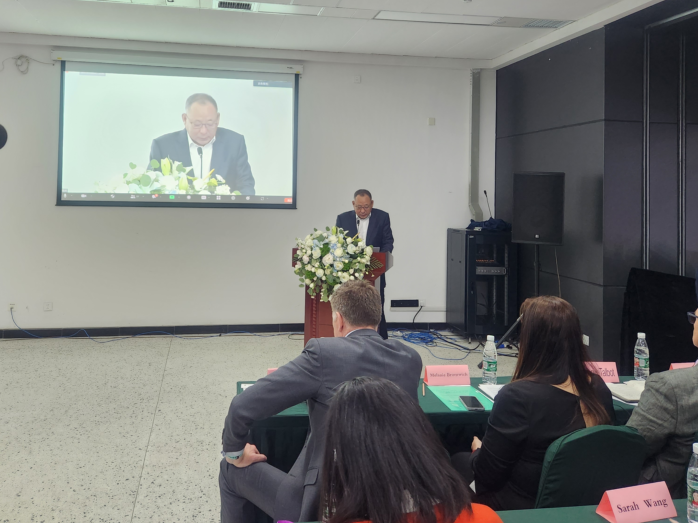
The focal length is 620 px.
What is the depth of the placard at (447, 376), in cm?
302.0
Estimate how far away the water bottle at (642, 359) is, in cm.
315.2
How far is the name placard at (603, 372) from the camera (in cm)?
312.2
